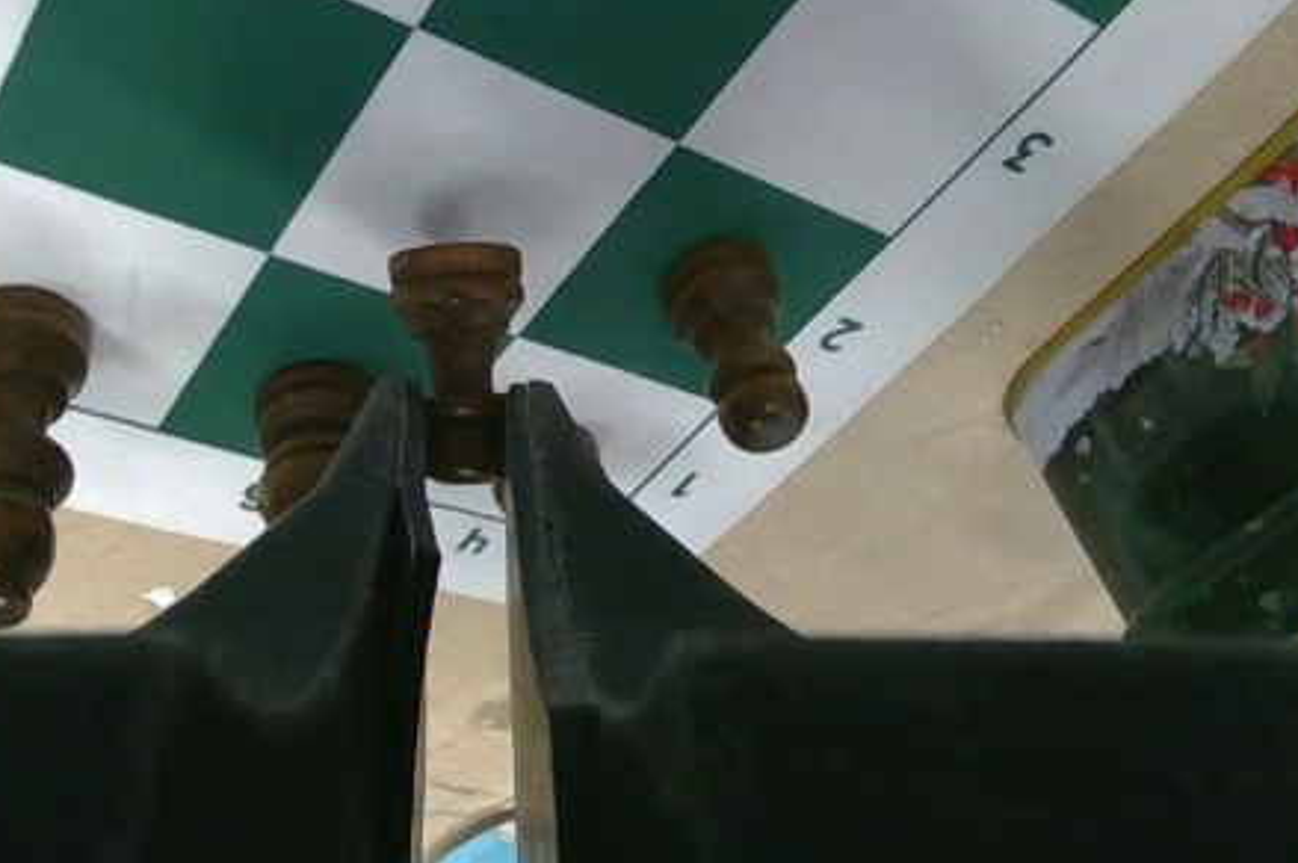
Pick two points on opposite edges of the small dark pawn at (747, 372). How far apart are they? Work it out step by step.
Real size ≈ 2.9 cm
Endpoints: (704, 242), (774, 450)
Size in pixels = sqrt((774 - 704)^2 + (450 - 242)^2) = 219 px
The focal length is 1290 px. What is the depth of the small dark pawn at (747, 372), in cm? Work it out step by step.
Distance from the camera = focal length * real size / size in pixels = 1290 * 2.9 / 219 = 17.1 cm
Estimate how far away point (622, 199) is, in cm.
16.3
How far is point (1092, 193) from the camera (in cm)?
17.5
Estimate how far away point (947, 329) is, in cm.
19.2
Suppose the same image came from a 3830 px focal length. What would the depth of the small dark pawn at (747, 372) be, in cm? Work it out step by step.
Distance from the camera = focal length * real size / size in pixels = 3830 * 2.9 / 219 = 50.7 cm
